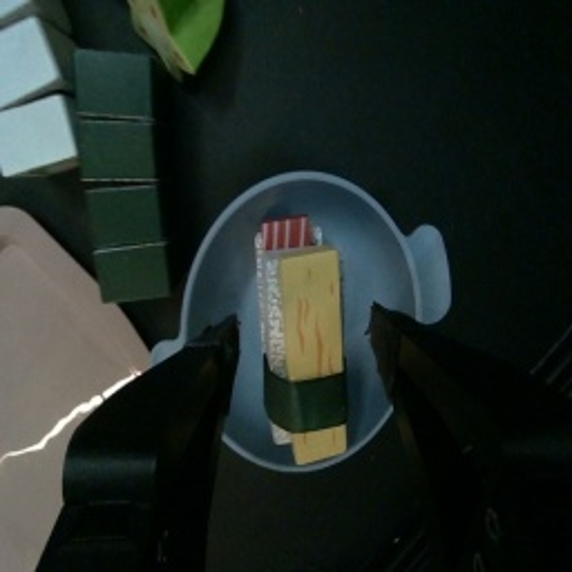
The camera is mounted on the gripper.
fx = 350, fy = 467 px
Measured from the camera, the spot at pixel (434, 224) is 23.1 centimeters away.
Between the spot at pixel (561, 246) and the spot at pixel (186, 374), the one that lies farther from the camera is the spot at pixel (561, 246).
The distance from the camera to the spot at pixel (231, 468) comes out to 25.7 centimeters.
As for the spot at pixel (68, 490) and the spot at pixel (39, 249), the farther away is the spot at pixel (39, 249).
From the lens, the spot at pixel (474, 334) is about 25.0 centimeters away.
